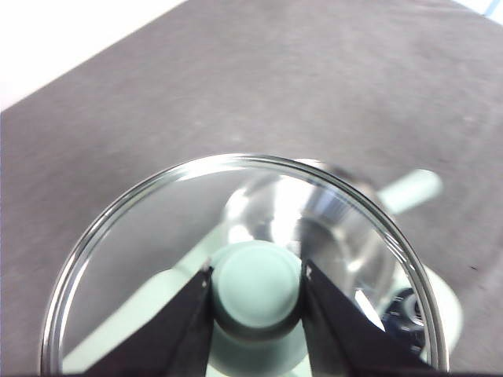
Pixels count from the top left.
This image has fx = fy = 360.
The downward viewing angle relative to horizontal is 62 deg.
